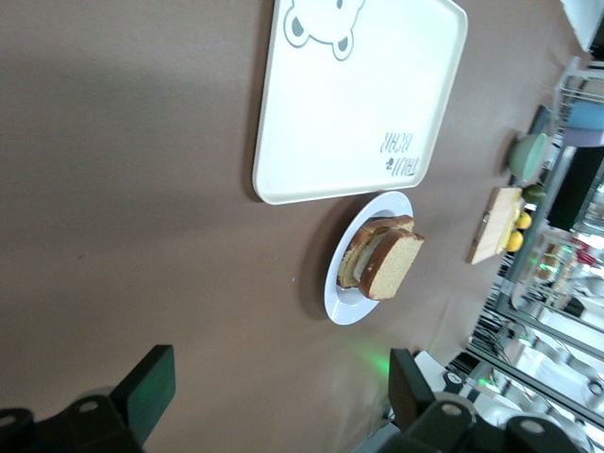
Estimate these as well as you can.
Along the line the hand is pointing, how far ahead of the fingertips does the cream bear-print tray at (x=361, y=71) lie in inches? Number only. 11.2
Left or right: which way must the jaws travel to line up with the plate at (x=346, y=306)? right
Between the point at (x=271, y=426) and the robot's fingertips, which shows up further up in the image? the robot's fingertips
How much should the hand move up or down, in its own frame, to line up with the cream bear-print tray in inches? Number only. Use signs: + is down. -8.9
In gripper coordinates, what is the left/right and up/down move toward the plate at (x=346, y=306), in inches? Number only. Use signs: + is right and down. [2.9, 3.5]
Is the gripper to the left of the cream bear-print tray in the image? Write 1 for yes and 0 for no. 1
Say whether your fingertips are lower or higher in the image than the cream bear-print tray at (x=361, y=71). lower
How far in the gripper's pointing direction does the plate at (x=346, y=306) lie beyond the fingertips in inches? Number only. 15.4
